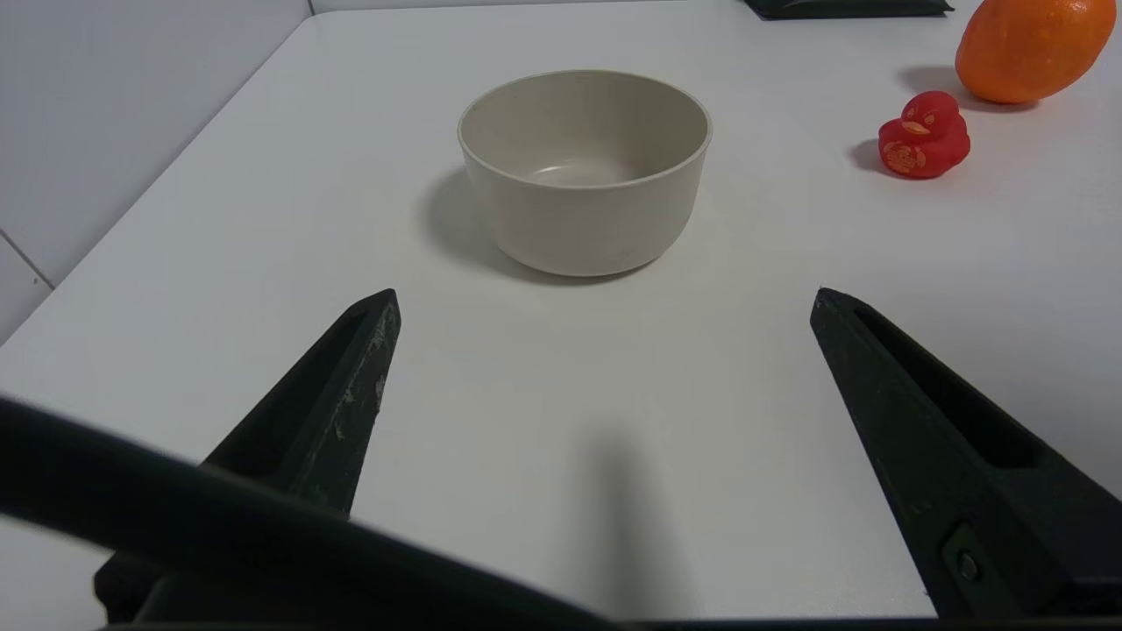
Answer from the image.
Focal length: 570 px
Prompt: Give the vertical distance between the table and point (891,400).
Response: 4.0 in

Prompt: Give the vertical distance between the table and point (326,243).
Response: 0.0 in

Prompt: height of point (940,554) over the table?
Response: 3.7 in

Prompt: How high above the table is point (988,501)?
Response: 4.3 in

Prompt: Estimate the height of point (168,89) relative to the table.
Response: 1.3 in

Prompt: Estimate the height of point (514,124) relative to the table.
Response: 1.5 in

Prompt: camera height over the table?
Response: 7.0 in

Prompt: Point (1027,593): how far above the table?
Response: 4.2 in

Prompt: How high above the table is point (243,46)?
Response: 0.8 in

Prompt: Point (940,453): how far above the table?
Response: 4.2 in

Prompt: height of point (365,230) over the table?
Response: 0.0 in

